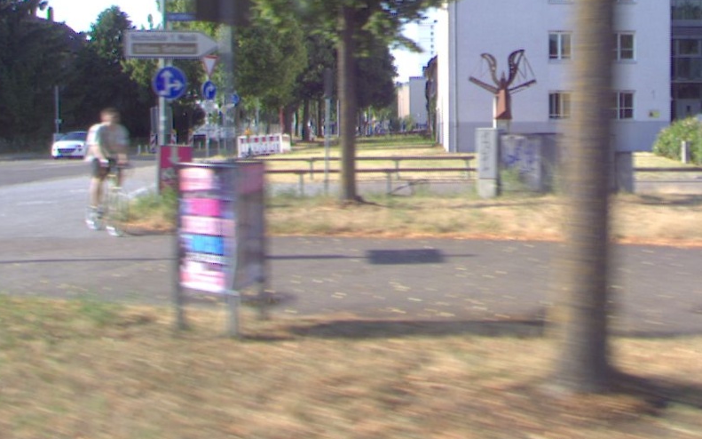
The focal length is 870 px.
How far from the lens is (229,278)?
6.47 meters

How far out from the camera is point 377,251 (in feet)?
33.7

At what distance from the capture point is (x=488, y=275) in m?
8.56

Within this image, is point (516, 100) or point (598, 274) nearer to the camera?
point (598, 274)

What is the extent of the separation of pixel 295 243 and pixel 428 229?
1.81m

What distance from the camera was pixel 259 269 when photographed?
6.85 m

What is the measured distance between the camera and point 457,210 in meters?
14.3

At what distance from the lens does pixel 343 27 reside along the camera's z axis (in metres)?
15.7

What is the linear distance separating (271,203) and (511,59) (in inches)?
1242

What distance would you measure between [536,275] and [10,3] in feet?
208

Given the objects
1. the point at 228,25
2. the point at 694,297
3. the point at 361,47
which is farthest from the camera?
the point at 361,47

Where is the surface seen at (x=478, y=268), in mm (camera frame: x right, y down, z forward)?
(1342, 495, 9057)

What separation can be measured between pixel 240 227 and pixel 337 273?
113 inches

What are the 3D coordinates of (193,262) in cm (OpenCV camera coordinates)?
(-112, 29, 674)

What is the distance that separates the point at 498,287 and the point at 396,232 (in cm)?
404

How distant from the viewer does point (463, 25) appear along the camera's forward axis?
131 ft

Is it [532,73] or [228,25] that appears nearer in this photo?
[228,25]

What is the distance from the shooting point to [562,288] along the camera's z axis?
7786mm

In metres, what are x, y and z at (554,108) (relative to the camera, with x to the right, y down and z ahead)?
(9.70, -5.02, 40.45)

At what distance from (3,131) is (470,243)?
58.8 m

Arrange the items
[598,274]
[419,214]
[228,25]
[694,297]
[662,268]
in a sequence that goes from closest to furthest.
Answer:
[598,274] → [228,25] → [694,297] → [662,268] → [419,214]

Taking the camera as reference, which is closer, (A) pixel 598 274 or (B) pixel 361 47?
(A) pixel 598 274

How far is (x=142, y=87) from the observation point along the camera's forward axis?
76.3 meters
